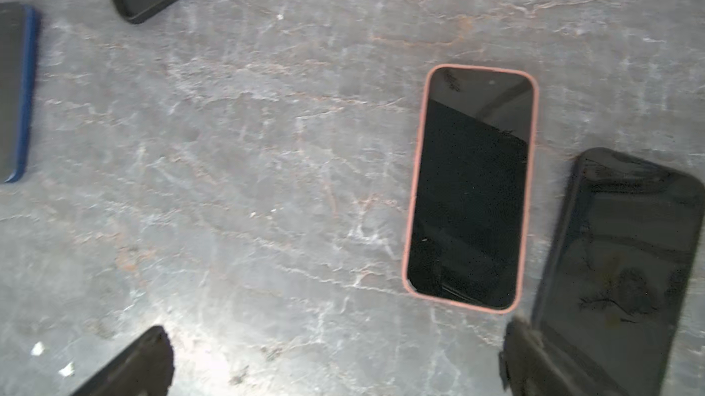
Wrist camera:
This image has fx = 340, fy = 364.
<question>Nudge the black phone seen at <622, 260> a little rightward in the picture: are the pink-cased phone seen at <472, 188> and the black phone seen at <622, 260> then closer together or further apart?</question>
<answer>Further apart.</answer>
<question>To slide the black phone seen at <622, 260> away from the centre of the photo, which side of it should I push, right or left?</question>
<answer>Left.</answer>
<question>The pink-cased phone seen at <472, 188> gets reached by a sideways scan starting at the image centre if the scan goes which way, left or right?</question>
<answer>Right.</answer>
